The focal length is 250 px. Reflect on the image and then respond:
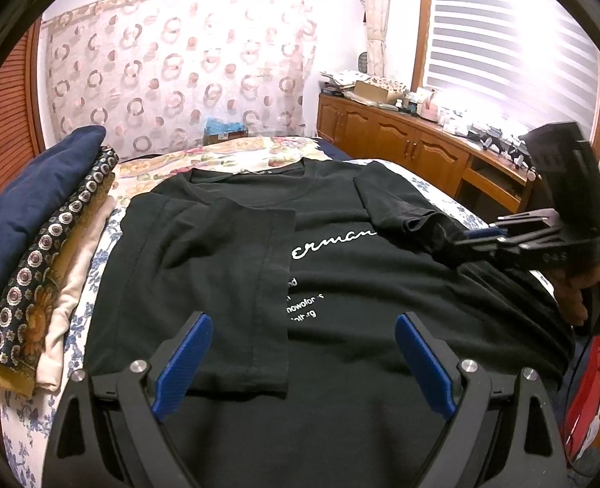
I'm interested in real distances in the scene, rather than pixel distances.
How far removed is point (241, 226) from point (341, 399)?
18.1 centimetres

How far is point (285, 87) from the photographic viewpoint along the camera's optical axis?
178.8cm

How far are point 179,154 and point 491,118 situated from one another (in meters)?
1.98

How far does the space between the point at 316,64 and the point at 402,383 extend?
236.3 centimetres

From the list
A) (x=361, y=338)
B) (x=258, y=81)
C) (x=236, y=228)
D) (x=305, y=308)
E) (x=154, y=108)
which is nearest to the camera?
(x=361, y=338)

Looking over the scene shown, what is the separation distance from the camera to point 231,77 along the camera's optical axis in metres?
1.57

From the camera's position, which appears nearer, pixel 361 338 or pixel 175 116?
pixel 361 338

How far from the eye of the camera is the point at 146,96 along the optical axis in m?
1.32

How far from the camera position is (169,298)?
0.17 metres

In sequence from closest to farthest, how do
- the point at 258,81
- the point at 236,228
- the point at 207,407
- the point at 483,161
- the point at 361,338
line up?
the point at 207,407 → the point at 361,338 → the point at 236,228 → the point at 483,161 → the point at 258,81

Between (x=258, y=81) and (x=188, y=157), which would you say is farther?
(x=258, y=81)

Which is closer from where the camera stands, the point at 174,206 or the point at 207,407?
the point at 207,407

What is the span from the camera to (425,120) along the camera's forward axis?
4.454ft

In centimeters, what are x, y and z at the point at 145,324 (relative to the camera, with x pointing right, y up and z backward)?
(-11.3, -5.8, -14.5)

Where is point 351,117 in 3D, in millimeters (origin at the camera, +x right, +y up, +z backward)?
(410, 1012, -1733)

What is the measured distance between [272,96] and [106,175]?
6.382 ft

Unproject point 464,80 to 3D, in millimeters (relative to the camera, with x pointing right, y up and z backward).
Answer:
(1172, 1181, -1156)

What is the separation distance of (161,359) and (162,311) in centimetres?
10.2

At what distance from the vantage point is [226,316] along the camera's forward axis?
0.16m

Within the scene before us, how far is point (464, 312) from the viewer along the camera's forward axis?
0.590 feet

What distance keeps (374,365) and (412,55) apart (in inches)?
86.23

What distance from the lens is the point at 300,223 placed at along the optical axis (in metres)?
0.26

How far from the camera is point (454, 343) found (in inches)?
5.98
